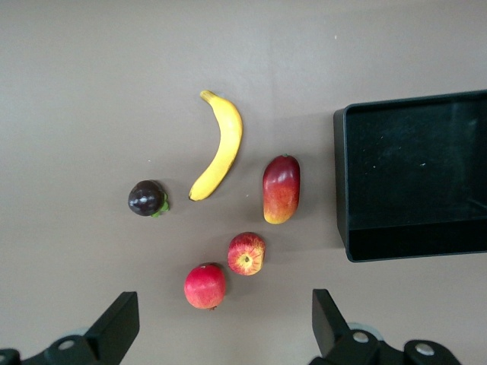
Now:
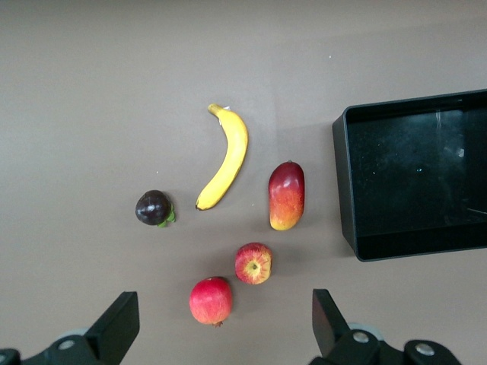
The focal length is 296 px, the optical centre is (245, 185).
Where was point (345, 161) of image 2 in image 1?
[343, 161]
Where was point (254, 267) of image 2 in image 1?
[246, 259]
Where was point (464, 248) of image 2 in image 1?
[458, 253]
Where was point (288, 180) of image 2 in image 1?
[283, 175]
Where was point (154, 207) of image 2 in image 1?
[146, 199]
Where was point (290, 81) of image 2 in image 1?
[289, 65]
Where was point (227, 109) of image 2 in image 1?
[221, 96]
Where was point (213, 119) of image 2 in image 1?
[206, 106]
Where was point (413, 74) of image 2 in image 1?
[428, 59]
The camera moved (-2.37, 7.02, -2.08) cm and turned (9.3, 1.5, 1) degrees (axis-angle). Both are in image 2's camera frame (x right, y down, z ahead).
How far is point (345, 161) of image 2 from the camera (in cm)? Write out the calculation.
Same point in image 1: (343, 161)
Lens distortion: small
Without the rotation = (343, 161) rotated by (-9.3, -1.5, -1) degrees = (334, 208)
Parallax in y = 208 - 161 = 47 px
Pixels from centre = 208 - 185 = 23 px
Depth = (focal length * move down - pixels from centre * move ahead) / parallax = (296 * 7.02 - 23 * (-2.08)) / 47 = (2077.92 - (-47.84)) / 47 = 2125.76 / 47 = 45.2 cm
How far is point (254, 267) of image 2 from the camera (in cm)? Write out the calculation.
Same point in image 1: (246, 259)
Lens distortion: small
Without the rotation = (246, 259) rotated by (-9.3, -1.5, -1) degrees = (240, 313)
Parallax in y = 313 - 267 = 46 px
Pixels from centre = 313 - 185 = 128 px
Depth = (focal length * move down - pixels from centre * move ahead) / parallax = (296 * 7.02 - 128 * (-2.08)) / 46 = (2077.92 - (-266.24)) / 46 = 2344.16 / 46 = 51.0 cm
